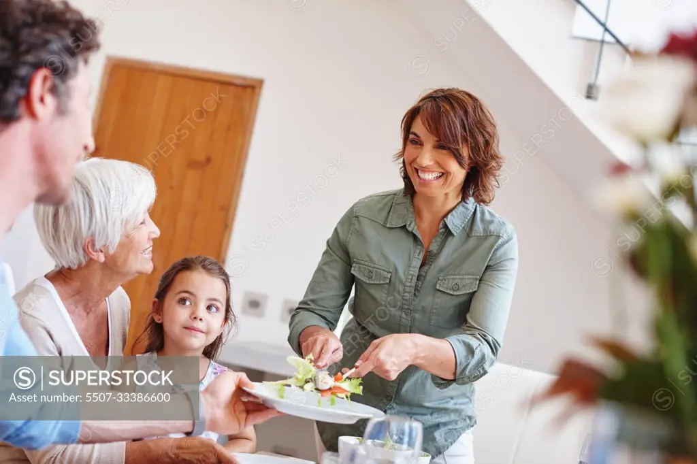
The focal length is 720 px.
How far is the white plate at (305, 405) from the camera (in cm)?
142.3
